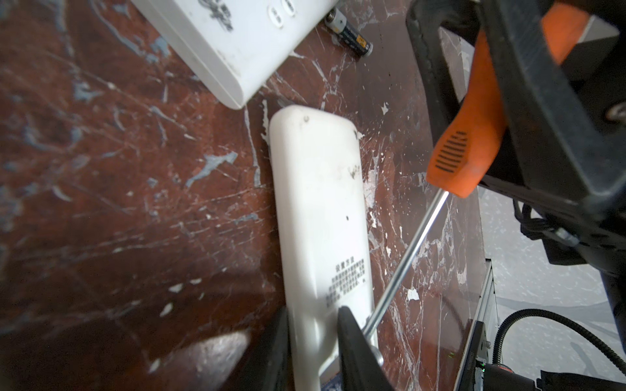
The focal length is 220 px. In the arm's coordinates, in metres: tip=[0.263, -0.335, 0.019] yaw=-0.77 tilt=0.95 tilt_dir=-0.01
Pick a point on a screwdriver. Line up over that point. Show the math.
Screwdriver: at (468, 144)
Spot straight below the gripper: (310, 321)
Gap right in the image ≈ 0.036 m
Gap up in the image ≈ 0.068 m
Image right, in the arm's axes = (cos(yaw), sin(yaw)) = (cos(-0.77), sin(-0.77)) = (0.718, -0.696)
Image up, in the arm's axes = (-sin(yaw), cos(yaw)) = (0.696, 0.718)
Move = gap right × image right + gap up × image up = 0.036 × (0.718, -0.696) + 0.068 × (0.696, 0.718) = (0.073, 0.024) m
Target = tip + move = (0.263, -0.335) + (0.073, 0.024) = (0.336, -0.311) m
Length of the move = √(0.073² + 0.024²) = 0.077 m
Already lined up (within 0.02 m)? 0.077 ≥ 0.02, so no
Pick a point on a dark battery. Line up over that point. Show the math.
Dark battery: at (335, 21)
Spot straight below the gripper: (310, 321)
Gap right in the image ≈ 0.024 m
Gap up in the image ≈ 0.152 m
Image right, in the arm's axes = (cos(yaw), sin(yaw)) = (cos(-0.77), sin(-0.77)) = (0.718, -0.696)
Image up, in the arm's axes = (-sin(yaw), cos(yaw)) = (0.696, 0.718)
Move = gap right × image right + gap up × image up = 0.024 × (0.718, -0.696) + 0.152 × (0.696, 0.718) = (0.123, 0.092) m
Target = tip + move = (0.263, -0.335) + (0.123, 0.092) = (0.386, -0.243) m
Length of the move = √(0.123² + 0.092²) = 0.154 m
Already lined up (within 0.02 m)? 0.154 ≥ 0.02, so no
